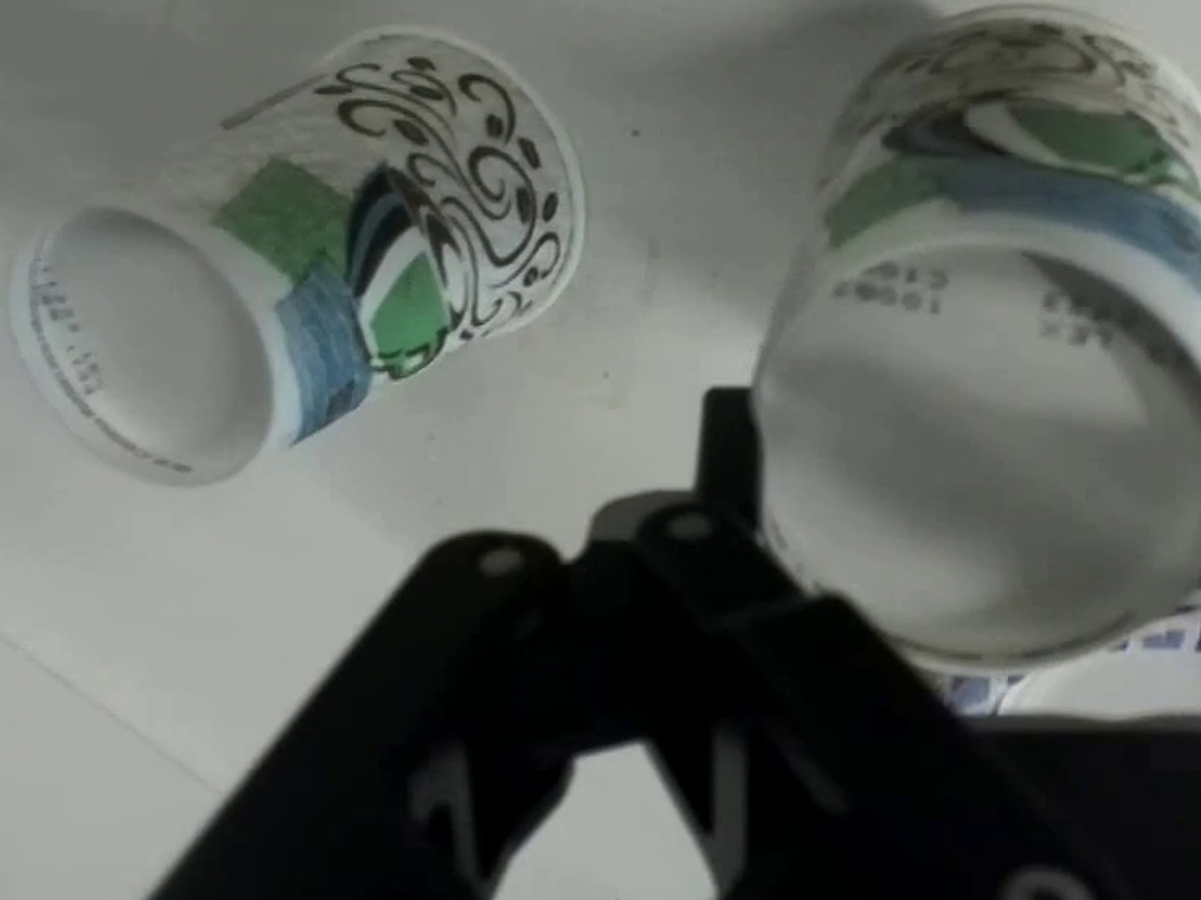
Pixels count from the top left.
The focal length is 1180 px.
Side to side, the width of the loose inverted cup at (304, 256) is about 6.0 cm.
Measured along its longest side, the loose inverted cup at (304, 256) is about 12.9 cm.
